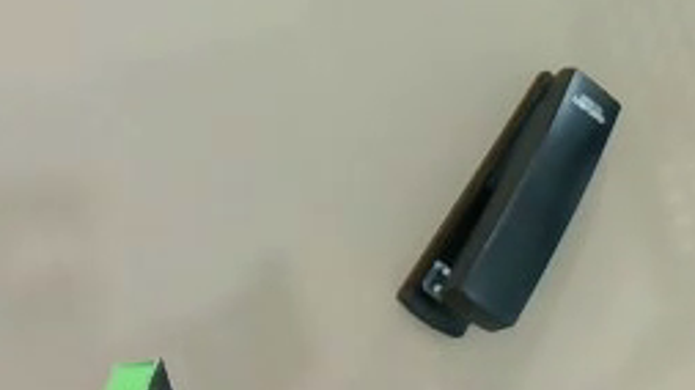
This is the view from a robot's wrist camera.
Operator: Camera-to-black stapler range? A rough figure will do.
Robot: Approximately 369 millimeters.
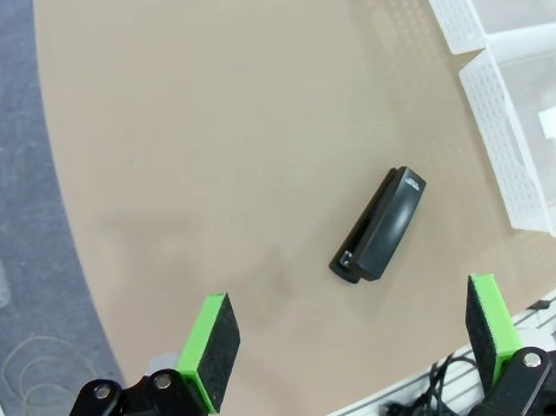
Operator: Camera-to-black stapler range? A rough figure will do.
Robot: Approximately 365 millimeters.
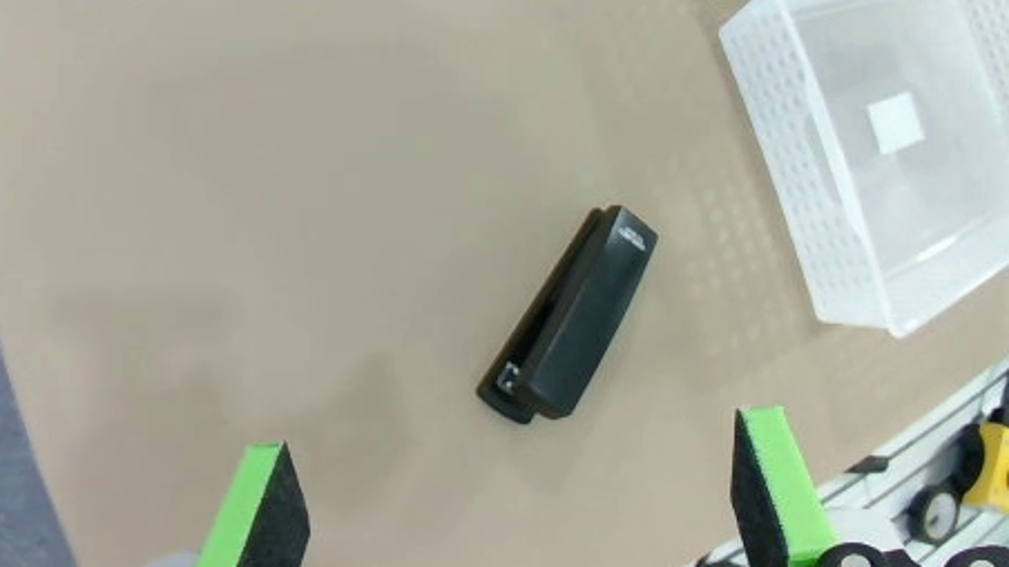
Operator: Camera-to-black stapler range? A rough figure will do.
Robot: Approximately 365 millimeters.
